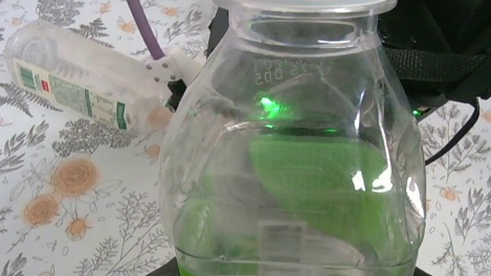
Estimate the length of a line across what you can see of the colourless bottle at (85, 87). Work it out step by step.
Physical size ≈ 7.1 cm
Edge pixels: (76, 110), (104, 45)
Size in the image = sqrt((104 - 76)^2 + (110 - 45)^2) = 71 px
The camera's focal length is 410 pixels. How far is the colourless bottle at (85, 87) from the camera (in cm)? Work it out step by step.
Distance = focal length * physical size / size in the image = 410 * 7.1 / 71 = 41.0 cm
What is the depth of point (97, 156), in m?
0.403
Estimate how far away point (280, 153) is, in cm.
8.2
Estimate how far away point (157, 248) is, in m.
0.368
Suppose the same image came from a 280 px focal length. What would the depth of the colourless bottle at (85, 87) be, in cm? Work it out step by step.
Distance = focal length * physical size / size in the image = 280 * 7.1 / 71 = 28.0 cm
